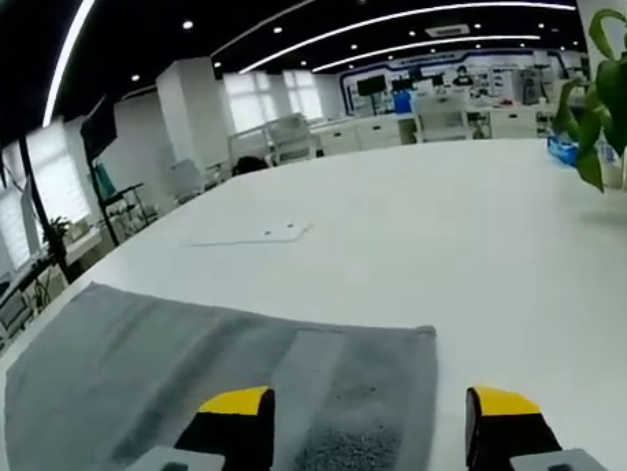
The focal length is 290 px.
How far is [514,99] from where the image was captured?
222.4 cm

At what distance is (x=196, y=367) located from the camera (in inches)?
7.77

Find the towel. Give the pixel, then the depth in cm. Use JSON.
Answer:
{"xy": [155, 353], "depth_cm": 22.8}

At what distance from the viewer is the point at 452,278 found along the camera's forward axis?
20.6 cm

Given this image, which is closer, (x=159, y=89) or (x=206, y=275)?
(x=206, y=275)

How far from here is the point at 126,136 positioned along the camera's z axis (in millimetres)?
3995

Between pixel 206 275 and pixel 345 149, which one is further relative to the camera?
pixel 345 149

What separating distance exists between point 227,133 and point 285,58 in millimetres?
2408

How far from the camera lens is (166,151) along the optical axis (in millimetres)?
4606

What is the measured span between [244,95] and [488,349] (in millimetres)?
6282

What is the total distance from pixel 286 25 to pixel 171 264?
5.280 metres

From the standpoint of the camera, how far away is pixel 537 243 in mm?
207

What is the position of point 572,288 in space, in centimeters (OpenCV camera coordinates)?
(18.6, 3.5, 14.5)

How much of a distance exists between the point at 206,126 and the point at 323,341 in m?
4.736

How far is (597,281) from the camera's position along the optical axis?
13.8 centimetres

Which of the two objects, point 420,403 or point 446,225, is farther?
point 446,225

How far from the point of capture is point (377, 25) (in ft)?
14.967

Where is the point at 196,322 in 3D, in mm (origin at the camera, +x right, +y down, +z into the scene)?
(-116, 80, 256)
